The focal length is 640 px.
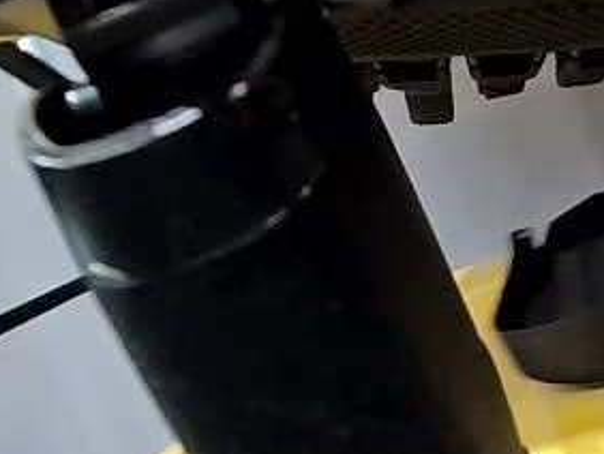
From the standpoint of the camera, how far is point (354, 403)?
6.4cm

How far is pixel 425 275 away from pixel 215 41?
30 millimetres

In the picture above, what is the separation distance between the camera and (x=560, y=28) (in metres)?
0.07

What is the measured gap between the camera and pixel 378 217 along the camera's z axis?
0.204 feet

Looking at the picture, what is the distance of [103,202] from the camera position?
0.198ft

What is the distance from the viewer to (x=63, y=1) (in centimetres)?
6.1

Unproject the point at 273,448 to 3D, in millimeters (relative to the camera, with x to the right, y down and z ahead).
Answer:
(-2, 22, 66)

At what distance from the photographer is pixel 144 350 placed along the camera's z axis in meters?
0.07

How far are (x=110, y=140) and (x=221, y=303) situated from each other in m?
0.02

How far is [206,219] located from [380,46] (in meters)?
0.03

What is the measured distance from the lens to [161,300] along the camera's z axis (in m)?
0.06

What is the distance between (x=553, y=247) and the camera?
0.44 m

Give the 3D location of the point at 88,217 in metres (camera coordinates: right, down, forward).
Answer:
(-0.018, -0.001, 0.062)

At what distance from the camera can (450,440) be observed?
67 millimetres

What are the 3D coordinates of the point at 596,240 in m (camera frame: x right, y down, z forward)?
(0.207, 0.010, 0.427)
